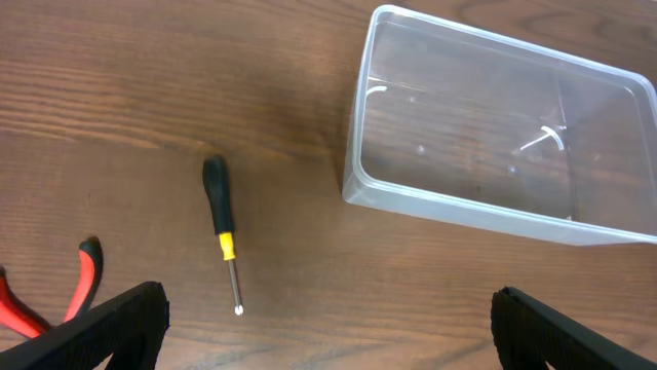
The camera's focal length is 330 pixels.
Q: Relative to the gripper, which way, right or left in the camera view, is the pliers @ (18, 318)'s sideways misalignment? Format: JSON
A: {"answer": "left"}
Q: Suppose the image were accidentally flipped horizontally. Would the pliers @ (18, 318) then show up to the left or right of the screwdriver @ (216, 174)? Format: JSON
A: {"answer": "right"}
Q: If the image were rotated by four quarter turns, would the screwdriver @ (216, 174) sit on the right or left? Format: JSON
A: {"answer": "left"}
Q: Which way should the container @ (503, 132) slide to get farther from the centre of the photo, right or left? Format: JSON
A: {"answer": "right"}
